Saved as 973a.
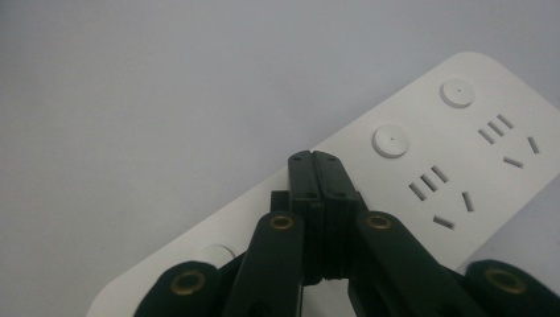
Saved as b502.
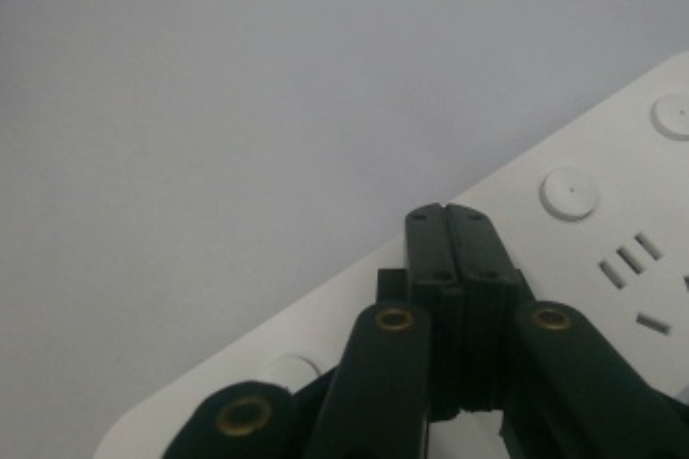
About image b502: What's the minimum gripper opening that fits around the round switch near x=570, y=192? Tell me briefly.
The round switch near x=570, y=192: about 1.5 cm.

